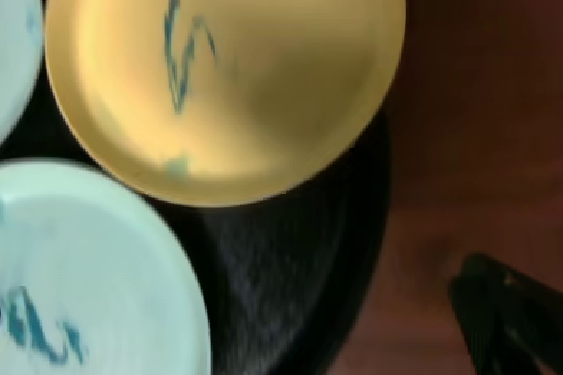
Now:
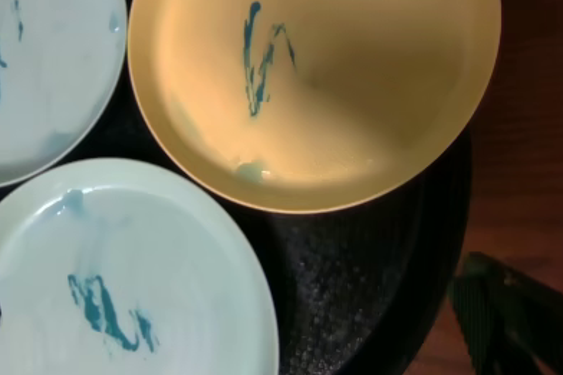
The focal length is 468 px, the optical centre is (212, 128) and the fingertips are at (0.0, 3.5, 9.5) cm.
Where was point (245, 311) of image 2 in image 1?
[176, 314]
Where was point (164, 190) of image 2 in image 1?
[90, 192]
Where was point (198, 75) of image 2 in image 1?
[120, 72]
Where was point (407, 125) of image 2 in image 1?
[323, 115]
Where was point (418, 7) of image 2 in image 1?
out of view
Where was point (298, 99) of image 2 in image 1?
[220, 93]
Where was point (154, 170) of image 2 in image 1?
[78, 172]
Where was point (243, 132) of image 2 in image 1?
[168, 128]
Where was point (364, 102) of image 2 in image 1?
[283, 92]
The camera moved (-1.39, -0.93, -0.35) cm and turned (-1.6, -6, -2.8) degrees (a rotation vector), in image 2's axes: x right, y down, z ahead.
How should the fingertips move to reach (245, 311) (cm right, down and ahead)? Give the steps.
Same point in image 1: (176, 314)
Lens distortion: small
Corrected for the turn = (176, 314) rotated by (1.6, 6, 2.8) degrees = (217, 298)
Parallax in x = 217 - 245 = -28 px
Pixels from centre = 217 - 212 = 5 px
Depth = (focal length × move right - pixels from centre × move ahead) / parallax = (468 × (-1.39) - 5 × (-0.35)) / (-28) = (-650.52 - (-1.75)) / (-28) = -648.77 / (-28) = 23.2 cm
Right of the camera = (x - centre x) × depth / focal length = (245 - 212) × 23.2 / 468 = 1.6 cm
Down from the camera = (y - centre y) × depth / focal length = (311 - 128) × 23.2 / 468 = 9.1 cm
Offset = (right, down, depth) - fingertips = (1.6, 9.1, 23.2) - (0.0, 3.5, 9.5) = (1.6, 5.6, 13.7) cm
Between the fingers? no
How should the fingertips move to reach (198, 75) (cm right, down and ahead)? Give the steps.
Same point in image 1: (120, 72)
Lens distortion: small
Corrected for the turn = (120, 72) rotated by (1.6, 6, 2.8) degrees = (173, 56)
Parallax in x = 173 - 198 = -25 px
Pixels from centre = 173 - 212 = -39 px
Depth = (focal length × move right - pixels from centre × move ahead) / parallax = (468 × (-1.39) - (-39) × (-0.35)) / (-25) = (-650.52 - 13.65) / (-25) = -664.17 / (-25) = 26.6 cm
Right of the camera = (x - centre x) × depth / focal length = (198 - 212) × 26.6 / 468 = -0.8 cm
Down from the camera = (y - centre y) × depth / focal length = (75 - 128) × 26.6 / 468 = -3.0 cm
Offset = (right, down, depth) - fingertips = (-0.8, -3.0, 26.6) - (0.0, 3.5, 9.5) = (-0.8, -6.5, 17.1) cm
Between the fingers? no
